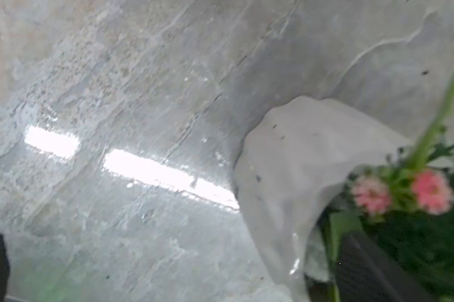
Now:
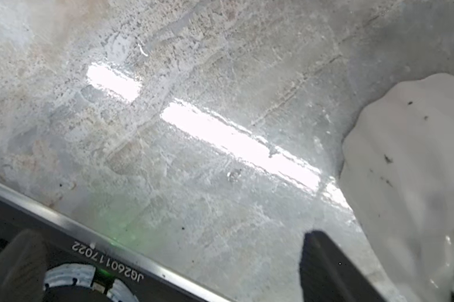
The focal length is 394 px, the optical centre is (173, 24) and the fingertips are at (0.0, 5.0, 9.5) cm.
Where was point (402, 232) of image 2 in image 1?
[270, 238]
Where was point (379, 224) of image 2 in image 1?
[258, 235]
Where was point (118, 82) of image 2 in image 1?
[30, 148]
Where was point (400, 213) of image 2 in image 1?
[267, 222]
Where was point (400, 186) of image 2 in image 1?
[266, 200]
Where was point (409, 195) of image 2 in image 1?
[272, 205]
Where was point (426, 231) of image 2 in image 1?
[284, 233]
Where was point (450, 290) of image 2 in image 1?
[307, 278]
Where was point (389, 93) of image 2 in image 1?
[264, 120]
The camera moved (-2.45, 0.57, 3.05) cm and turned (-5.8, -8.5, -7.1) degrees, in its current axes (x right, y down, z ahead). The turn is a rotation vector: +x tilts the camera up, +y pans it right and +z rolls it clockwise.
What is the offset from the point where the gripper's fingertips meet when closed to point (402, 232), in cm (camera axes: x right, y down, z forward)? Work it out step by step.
Match in image 1: (270, 238)
Lens distortion: small
Corrected for the turn = (270, 238) rotated by (5.8, 8.5, 7.1) degrees = (303, 210)
Disparity in x = 303 - 402 = -99 px
Pixels from centre = 303 - 173 = 130 px
Depth = (focal length * move right - pixels from centre * move ahead) / disparity = (394 * (-2.45) - 130 * 3.05) / (-99) = (-965.3 - 396.5) / (-99) = -1361.8 / (-99) = 13.8 cm
Right of the camera ≈ 8.1 cm
Down from the camera ≈ 6.8 cm
From the fingertips = (right, down, depth) - fingertips = (8.1, 6.8, 13.8) - (0.0, 5.0, 9.5) = (8.1, 1.8, 4.3) cm
Between the fingers? no
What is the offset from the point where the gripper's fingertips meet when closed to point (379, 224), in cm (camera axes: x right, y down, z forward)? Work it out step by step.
Match in image 1: (258, 235)
Lens distortion: small
Corrected for the turn = (258, 235) rotated by (5.8, 8.5, 7.1) degrees = (291, 205)
Disparity in x = 291 - 379 = -88 px
Pixels from centre = 291 - 173 = 118 px
Depth = (focal length * move right - pixels from centre * move ahead) / disparity = (394 * (-2.45) - 118 * 3.05) / (-88) = (-965.3 - 359.9) / (-88) = -1325.2 / (-88) = 15.1 cm
Right of the camera ≈ 8.0 cm
Down from the camera ≈ 7.2 cm
From the fingertips = (right, down, depth) - fingertips = (8.0, 7.2, 15.1) - (0.0, 5.0, 9.5) = (8.0, 2.2, 5.6) cm
Between the fingers? no
